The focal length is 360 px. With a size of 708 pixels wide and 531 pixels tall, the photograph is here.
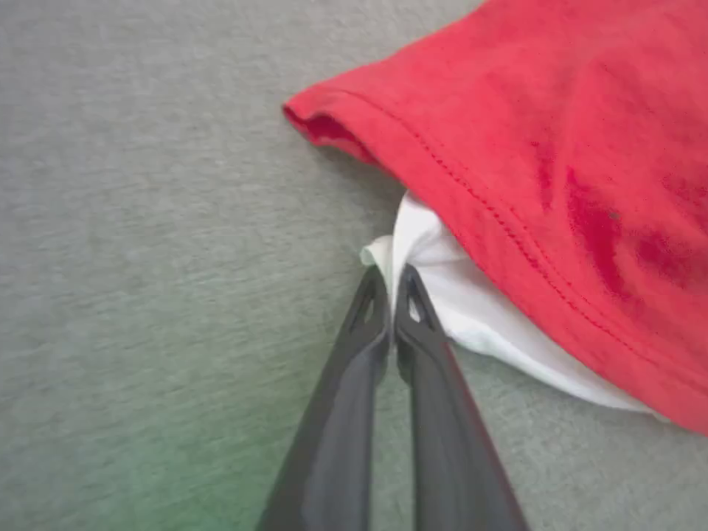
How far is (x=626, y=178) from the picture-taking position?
0.119 meters

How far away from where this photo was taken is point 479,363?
4.35 inches

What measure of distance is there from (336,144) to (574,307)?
0.300 ft

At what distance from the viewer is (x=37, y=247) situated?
0.095 meters

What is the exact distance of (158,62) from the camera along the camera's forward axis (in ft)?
0.389

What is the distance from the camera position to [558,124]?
0.119 metres

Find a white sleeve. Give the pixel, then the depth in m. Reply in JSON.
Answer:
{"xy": [483, 324], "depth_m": 0.106}

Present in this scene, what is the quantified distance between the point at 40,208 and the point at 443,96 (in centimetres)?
12.3

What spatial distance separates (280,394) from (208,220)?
0.172ft

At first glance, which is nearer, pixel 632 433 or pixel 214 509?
pixel 214 509

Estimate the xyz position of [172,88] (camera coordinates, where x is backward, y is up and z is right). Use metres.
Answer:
(-0.116, 0.057, -0.058)

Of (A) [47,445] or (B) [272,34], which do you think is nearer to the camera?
(A) [47,445]

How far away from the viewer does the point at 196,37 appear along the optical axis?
0.125 metres

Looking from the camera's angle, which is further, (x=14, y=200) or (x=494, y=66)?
(x=494, y=66)

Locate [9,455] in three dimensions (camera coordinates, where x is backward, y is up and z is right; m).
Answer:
(-0.083, -0.043, -0.078)

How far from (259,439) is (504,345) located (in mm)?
73

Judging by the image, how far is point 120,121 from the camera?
0.110 meters

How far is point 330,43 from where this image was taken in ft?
0.439
